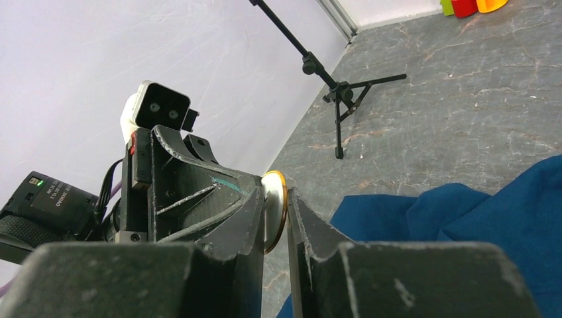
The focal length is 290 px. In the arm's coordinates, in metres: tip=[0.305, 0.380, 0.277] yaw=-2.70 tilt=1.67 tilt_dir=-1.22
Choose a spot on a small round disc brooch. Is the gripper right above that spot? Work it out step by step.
Small round disc brooch: pixel (273, 214)
Going straight down, the gripper lands at: (276, 192)
Gap right in the image ~ -0.002 m
Gap up in the image ~ -0.013 m
Image right, in the arm's axes = (cos(yaw), sin(yaw)) = (cos(-2.70), sin(-2.70)) = (-0.904, -0.427)
Image up, in the arm's axes = (-sin(yaw), cos(yaw)) = (0.427, -0.904)
Move = gap right * image right + gap up * image up = -0.002 * (-0.904, -0.427) + (-0.013) * (0.427, -0.904) = (-0.004, 0.013) m
Target = tip + move = (0.305, 0.380) + (-0.004, 0.013) = (0.301, 0.393) m
Length of the move = sqrt((-0.004)**2 + 0.013**2) = 0.014 m
Lined up (within 0.02 m)? 0.014 < 0.02, so yes
